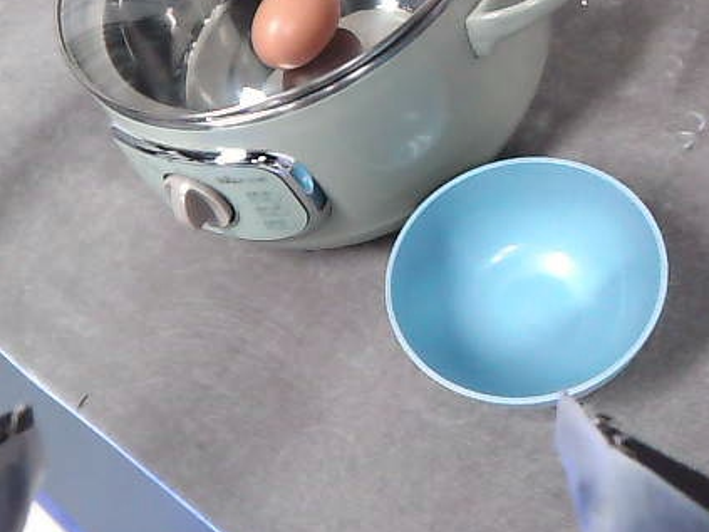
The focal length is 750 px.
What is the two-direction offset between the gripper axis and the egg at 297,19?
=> 0.4 centimeters to the left, then 5.6 centimeters up
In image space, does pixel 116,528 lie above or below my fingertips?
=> below
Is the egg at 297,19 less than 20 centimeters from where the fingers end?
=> no
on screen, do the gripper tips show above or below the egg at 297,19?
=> below
